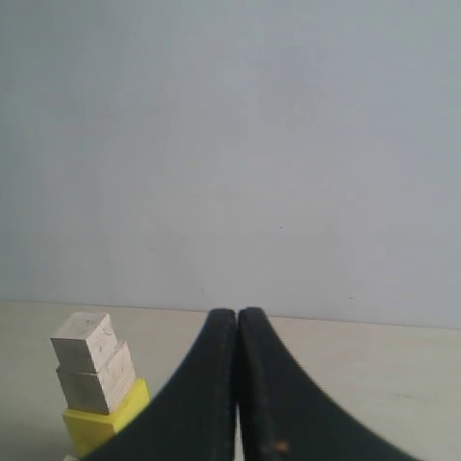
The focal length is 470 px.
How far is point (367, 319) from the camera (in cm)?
70.8
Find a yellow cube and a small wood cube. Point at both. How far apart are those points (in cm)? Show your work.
Yellow cube: at (90, 429), depth: about 45.4 cm
Small wood cube: at (84, 341), depth: about 41.1 cm
Difference in the image plane: about 9.6 cm
Depth difference = 45.4 - 41.1 = 4.3 cm
Distance = sqrt(difference in the image plane^2 + depth difference^2) = sqrt(9.6^2 + 4.3^2) = 10.5 cm
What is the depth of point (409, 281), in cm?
65.9
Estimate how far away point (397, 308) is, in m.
0.68
